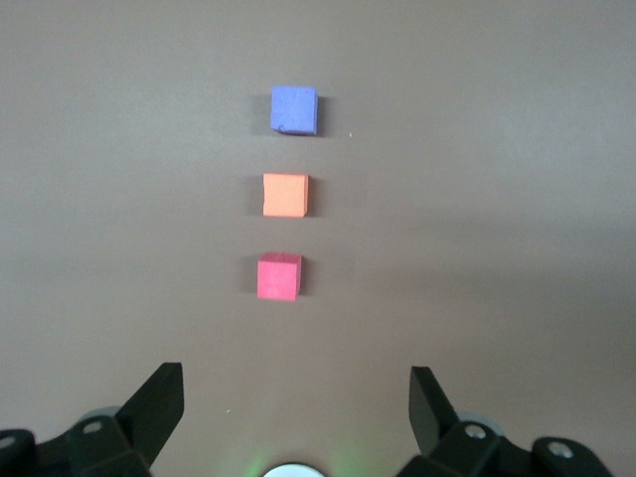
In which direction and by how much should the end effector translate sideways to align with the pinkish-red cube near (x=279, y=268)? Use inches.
2.1in to the left or so.
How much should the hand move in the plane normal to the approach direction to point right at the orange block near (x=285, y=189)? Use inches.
Move the gripper 1.6in to the left and 4.1in up.
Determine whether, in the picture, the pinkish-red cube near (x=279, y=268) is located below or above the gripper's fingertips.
In the picture, the pinkish-red cube near (x=279, y=268) is above the gripper's fingertips.
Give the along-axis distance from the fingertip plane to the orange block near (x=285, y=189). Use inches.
Around 15.6in forward.
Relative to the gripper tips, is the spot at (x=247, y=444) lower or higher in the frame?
The spot at (x=247, y=444) is lower in the frame.
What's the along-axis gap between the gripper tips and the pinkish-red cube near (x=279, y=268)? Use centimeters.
Approximately 41.6cm.
